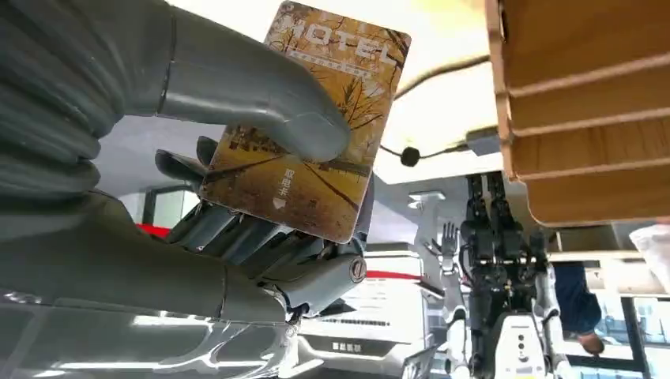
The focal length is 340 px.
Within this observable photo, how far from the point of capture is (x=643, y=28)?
11.7cm

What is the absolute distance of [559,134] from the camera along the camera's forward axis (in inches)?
6.29

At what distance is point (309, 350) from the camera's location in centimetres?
823.0

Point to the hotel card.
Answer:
(320, 193)

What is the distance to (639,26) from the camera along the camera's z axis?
117 millimetres

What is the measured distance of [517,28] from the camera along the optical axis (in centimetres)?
13.7

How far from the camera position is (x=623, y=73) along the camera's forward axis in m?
0.117

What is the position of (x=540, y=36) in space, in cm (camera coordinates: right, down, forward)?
(8.0, -6.1, 13.2)

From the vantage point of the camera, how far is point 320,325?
836.2cm

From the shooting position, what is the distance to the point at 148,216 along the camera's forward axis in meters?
3.317
